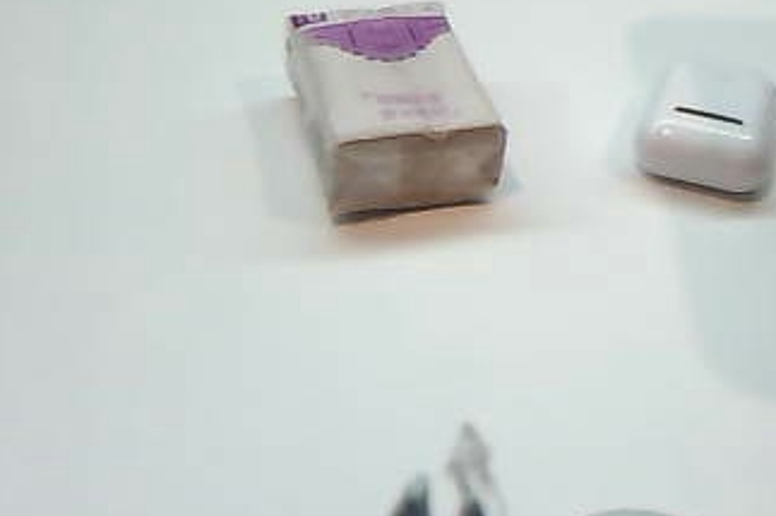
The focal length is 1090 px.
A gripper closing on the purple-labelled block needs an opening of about 2.2 in.
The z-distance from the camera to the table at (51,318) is 11.2 in.
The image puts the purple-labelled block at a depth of 12.5 in.
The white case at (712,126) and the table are 7.5 in apart.
